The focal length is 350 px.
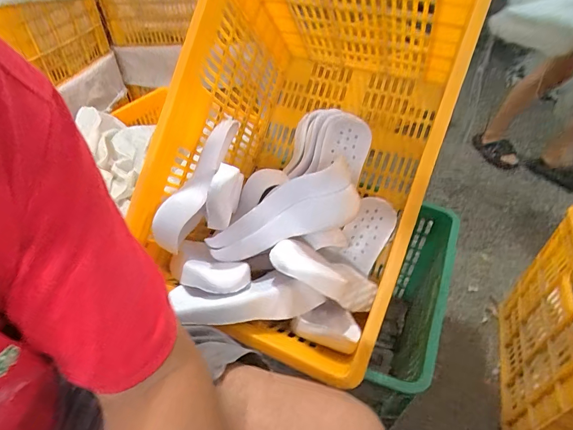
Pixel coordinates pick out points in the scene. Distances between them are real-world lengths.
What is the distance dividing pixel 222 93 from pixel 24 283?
699 millimetres

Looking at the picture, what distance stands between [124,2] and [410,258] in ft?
5.551

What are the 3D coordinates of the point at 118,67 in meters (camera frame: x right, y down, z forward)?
(-0.817, -0.717, 1.707)

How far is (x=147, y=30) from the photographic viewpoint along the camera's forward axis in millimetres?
1694

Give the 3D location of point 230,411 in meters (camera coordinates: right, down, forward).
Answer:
(-0.050, 0.177, 0.315)

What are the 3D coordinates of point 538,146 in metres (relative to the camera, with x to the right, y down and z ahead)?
(1.659, -0.453, 2.306)

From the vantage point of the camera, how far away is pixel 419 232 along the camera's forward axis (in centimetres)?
100.7

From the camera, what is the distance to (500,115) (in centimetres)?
206.3

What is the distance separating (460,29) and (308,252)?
604 millimetres

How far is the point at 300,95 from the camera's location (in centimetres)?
110.0

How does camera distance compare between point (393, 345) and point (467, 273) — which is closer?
point (393, 345)

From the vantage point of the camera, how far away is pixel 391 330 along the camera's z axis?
1.100 metres

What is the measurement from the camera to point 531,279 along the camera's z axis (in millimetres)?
1007

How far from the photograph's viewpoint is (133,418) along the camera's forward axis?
26.7 cm

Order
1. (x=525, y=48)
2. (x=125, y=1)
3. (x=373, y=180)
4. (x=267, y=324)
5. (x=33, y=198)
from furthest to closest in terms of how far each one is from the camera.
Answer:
(x=125, y=1)
(x=525, y=48)
(x=373, y=180)
(x=267, y=324)
(x=33, y=198)

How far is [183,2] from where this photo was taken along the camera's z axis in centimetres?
155.1

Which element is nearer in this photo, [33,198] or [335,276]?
[33,198]

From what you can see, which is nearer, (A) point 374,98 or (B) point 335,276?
(B) point 335,276

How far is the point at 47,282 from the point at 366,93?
1.050 metres

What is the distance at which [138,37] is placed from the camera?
1.715m

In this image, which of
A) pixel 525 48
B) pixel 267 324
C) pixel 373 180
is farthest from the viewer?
pixel 525 48

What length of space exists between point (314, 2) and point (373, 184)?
18.35 inches

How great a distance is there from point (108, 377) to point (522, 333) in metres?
1.084
